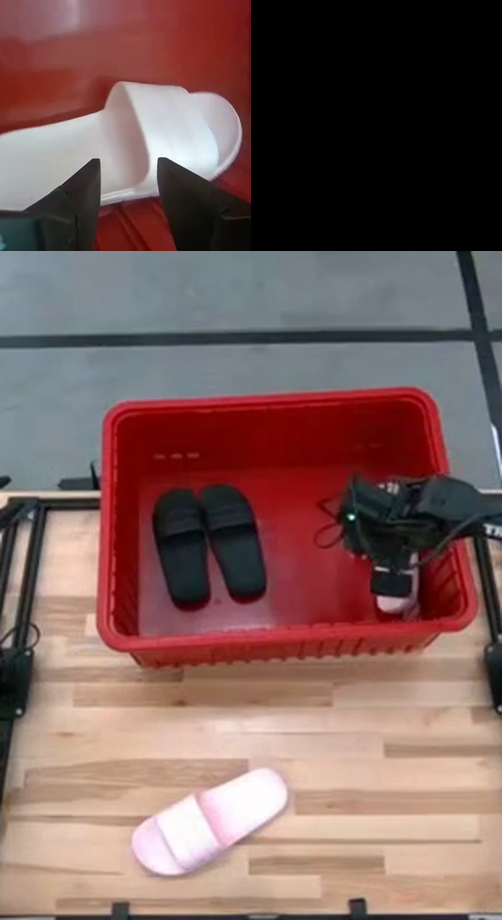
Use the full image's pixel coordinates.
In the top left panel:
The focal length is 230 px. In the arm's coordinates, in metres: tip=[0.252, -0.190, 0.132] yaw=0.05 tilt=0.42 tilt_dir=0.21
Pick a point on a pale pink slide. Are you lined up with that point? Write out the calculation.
Pale pink slide: at (114, 147)
Where the gripper would land: (64, 108)
Gap right in the image ≈ 0.035 m
Gap up in the image ≈ -0.030 m
Image right, in the arm's axes = (cos(yaw), sin(yaw)) = (cos(0.05), sin(0.05)) = (0.999, 0.050)
Image up, in the arm's axes = (-sin(yaw), cos(yaw)) = (-0.050, 0.999)
Move = gap right × image right + gap up × image up = 0.035 × (0.999, 0.050) + (-0.030) × (-0.050, 0.999) = (0.036, -0.028) m
Target = tip + move = (0.252, -0.190) + (0.036, -0.028) = (0.288, -0.218) m
Length of the move = √(0.036² + (-0.028)²) = 0.046 m
Lined up (within 0.02 m)? 0.046 ≥ 0.02, so no
